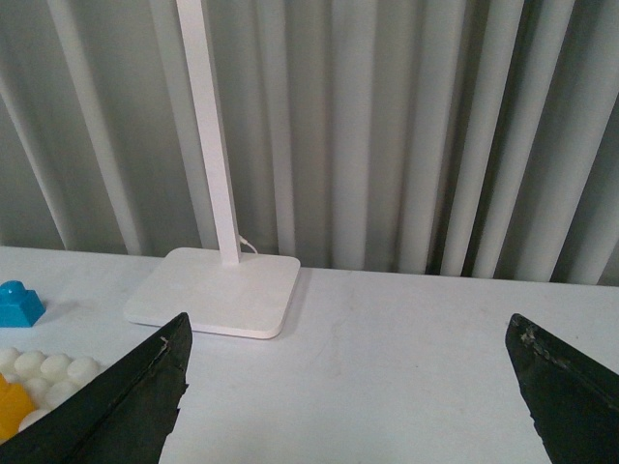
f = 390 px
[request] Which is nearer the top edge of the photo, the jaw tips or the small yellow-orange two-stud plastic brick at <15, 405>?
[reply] the jaw tips
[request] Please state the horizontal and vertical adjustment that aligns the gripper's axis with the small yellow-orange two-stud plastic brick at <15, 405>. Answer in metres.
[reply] 0.259 metres to the left, then 0.218 metres down
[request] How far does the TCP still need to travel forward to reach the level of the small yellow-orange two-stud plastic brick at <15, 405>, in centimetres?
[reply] 13.3 centimetres
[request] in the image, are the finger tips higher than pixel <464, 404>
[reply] yes
